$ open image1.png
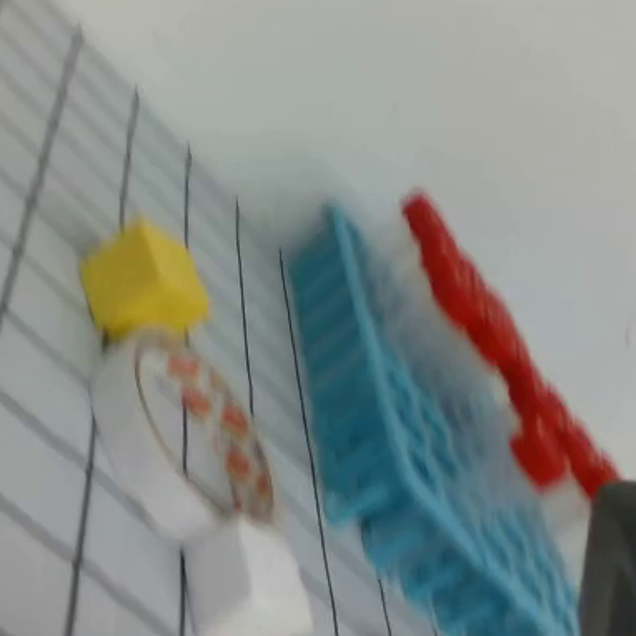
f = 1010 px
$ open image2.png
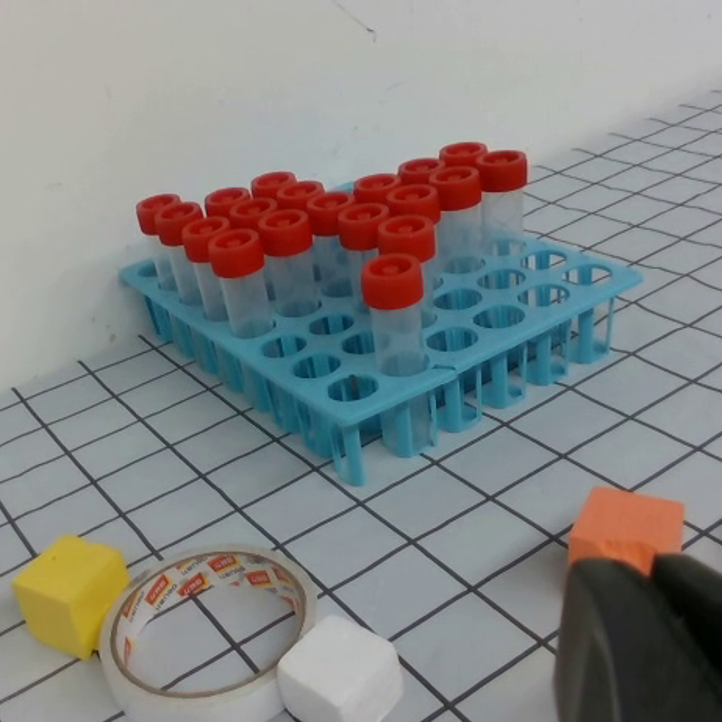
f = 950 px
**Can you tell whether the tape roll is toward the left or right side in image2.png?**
left

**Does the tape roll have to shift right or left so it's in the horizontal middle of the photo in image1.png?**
right

